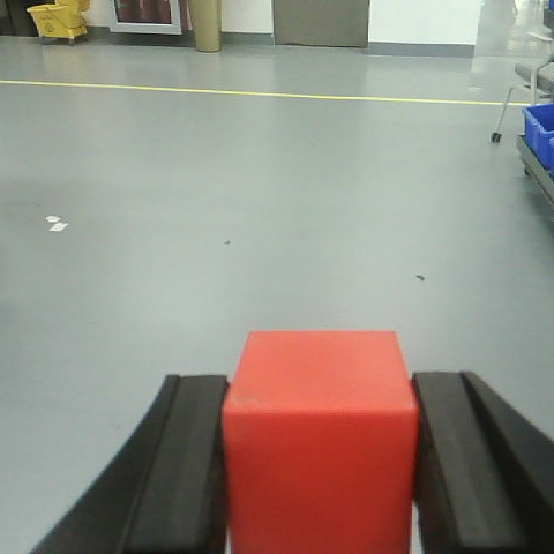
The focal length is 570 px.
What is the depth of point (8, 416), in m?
1.406
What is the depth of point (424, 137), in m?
3.090
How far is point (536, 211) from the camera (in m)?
2.330
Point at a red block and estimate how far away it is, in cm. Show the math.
Position in the image: (322, 410)
Opposite edges: (224, 442), (416, 442)
Apparent span = 416 - 224 = 192 px
Actual span: about 3.2 cm
Depth = focal length * actual span / apparent span = 570 * 3.2 / 192 = 9.5 cm
